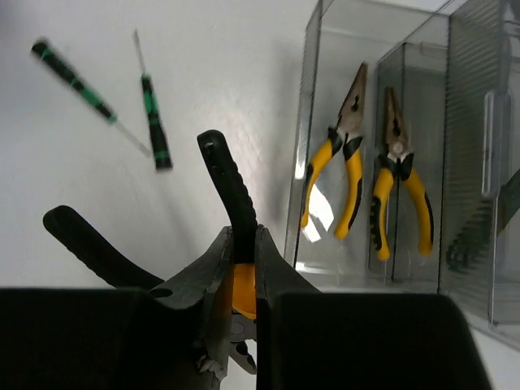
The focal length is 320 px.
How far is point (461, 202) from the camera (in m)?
0.236
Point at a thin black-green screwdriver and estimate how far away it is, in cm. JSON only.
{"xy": [42, 49], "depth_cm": 30.2}
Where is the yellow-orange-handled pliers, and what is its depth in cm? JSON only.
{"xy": [345, 136], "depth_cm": 29.0}
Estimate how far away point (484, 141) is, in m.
0.214
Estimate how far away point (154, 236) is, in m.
0.327
